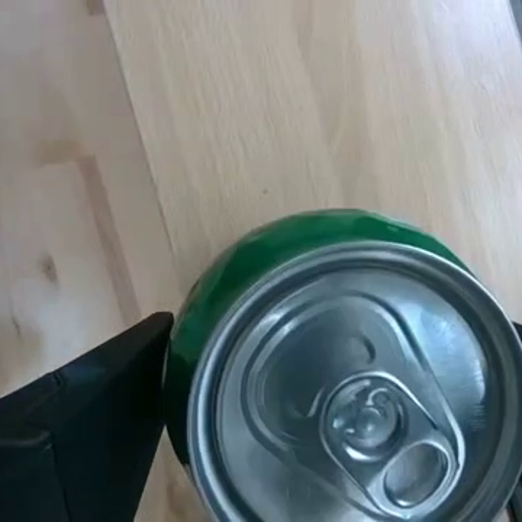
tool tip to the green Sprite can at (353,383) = 1.5 inches.
